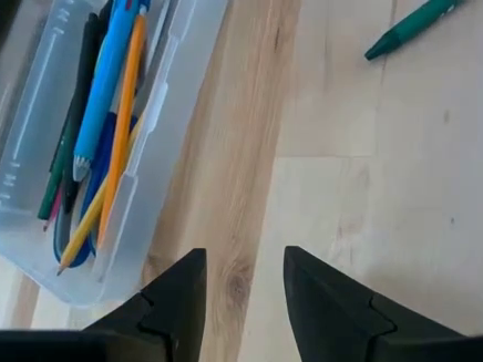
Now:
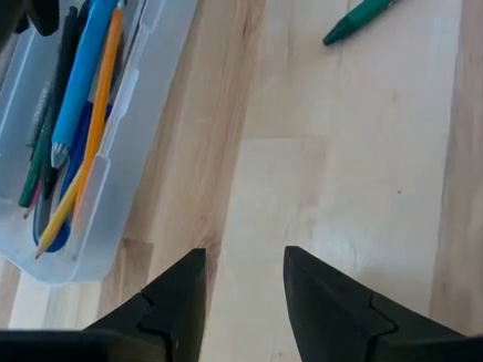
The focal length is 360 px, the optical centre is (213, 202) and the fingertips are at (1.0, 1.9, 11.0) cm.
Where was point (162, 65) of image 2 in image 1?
[190, 77]
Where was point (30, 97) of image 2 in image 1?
[50, 106]
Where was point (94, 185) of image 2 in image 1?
[121, 204]
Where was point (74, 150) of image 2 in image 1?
[96, 162]
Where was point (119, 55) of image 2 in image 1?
[142, 62]
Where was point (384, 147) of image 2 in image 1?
[436, 171]
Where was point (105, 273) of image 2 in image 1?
[130, 291]
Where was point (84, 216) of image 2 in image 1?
[111, 235]
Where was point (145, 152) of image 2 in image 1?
[172, 167]
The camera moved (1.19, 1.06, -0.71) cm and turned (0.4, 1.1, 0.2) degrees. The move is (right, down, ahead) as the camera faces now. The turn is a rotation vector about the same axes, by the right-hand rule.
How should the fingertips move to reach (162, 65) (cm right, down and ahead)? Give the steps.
Match in image 1: (190, 77)
Lens distortion: small
Corrected for the turn = (190, 77) rotated by (-0.4, -1.1, -0.2) degrees = (183, 80)
Disparity in x = 183 - 162 = 21 px
Pixels from centre = 183 - 213 = -30 px
Depth = (focal length * move right - pixels from centre * move ahead) / disparity = (360 * 1.19 - (-30) * (-0.71)) / 21 = (428.4 - 21.3) / 21 = 407.1 / 21 = 19.4 cm
Right of the camera = (x - centre x) * depth / focal length = (162 - 213) * 19.4 / 360 = -2.7 cm
Down from the camera = (y - centre y) * depth / focal length = (65 - 202) * 19.4 / 360 = -7.4 cm
From the fingertips = (right, down, depth) - fingertips = (-2.7, -7.4, 19.4) - (1.0, 1.9, 11.0) = (-3.7, -9.3, 8.4) cm
Between the fingers? no
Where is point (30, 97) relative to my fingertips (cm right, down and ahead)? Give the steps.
Match in image 1: (50, 106)
Lens distortion: small
Corrected for the turn = (50, 106) rotated by (-0.4, -1.1, -0.2) degrees = (42, 108)
Disparity in x = 42 - 30 = 12 px
Pixels from centre = 42 - 213 = -171 px
Depth = (focal length * move right - pixels from centre * move ahead) / disparity = (360 * 1.19 - (-171) * (-0.71)) / 12 = (428.4 - 121.41) / 12 = 306.99 / 12 = 25.6 cm
Right of the camera ~ -13.2 cm
Down from the camera ~ -7.5 cm
From the fingertips = (right, down, depth) - fingertips = (-13.2, -7.5, 25.6) - (1.0, 1.9, 11.0) = (-14.2, -9.4, 14.6) cm
Between the fingers? no
